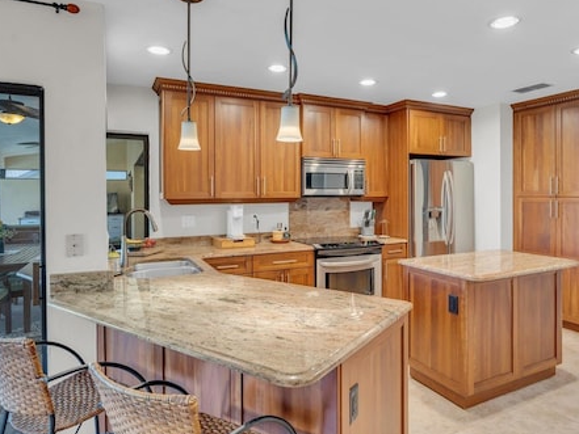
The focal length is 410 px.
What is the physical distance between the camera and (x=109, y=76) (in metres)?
3.58

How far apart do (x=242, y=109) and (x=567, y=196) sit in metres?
3.45

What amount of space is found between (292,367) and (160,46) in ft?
8.26

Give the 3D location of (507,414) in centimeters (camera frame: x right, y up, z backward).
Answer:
(142, -128, -266)

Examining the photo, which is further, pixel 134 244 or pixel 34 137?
pixel 134 244

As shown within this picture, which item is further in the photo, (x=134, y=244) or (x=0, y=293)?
(x=134, y=244)

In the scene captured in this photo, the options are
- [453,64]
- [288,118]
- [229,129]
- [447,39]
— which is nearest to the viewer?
[288,118]

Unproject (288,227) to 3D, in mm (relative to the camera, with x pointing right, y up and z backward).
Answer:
(-9, -110, -4601)

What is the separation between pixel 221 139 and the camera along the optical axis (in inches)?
155

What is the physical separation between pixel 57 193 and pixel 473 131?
4.48 m

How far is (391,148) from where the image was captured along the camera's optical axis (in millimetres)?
4756

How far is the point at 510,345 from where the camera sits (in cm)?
285

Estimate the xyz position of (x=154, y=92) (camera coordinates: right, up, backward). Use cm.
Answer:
(-130, 121, -393)

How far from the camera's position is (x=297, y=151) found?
428cm

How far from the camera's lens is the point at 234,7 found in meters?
2.26

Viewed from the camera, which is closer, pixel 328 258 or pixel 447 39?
pixel 447 39

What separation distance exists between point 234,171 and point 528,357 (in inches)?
115

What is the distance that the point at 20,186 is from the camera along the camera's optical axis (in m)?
2.16

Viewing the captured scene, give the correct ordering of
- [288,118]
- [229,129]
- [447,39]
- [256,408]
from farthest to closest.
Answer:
[229,129] > [447,39] > [288,118] > [256,408]

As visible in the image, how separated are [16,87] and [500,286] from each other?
313 centimetres

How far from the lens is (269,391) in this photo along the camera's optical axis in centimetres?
149

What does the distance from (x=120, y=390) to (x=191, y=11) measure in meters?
2.03

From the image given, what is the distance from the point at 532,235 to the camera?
14.6 feet
